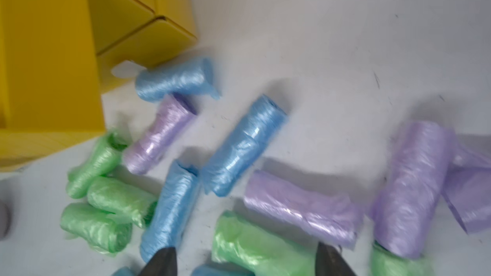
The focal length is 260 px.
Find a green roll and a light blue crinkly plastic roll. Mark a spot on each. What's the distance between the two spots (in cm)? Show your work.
Green roll: at (116, 197), depth ≈ 33.0 cm
Light blue crinkly plastic roll: at (179, 194), depth ≈ 29.2 cm
Gap across the image ≈ 8.9 cm
Depth gap = 33.0 − 29.2 = 3.8 cm
Distance = √(gap across the image² + depth gap²) = √(8.9² + 3.8²) = 9.7 cm
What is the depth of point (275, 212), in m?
0.247
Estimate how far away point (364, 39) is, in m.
0.257
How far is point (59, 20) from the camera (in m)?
0.170
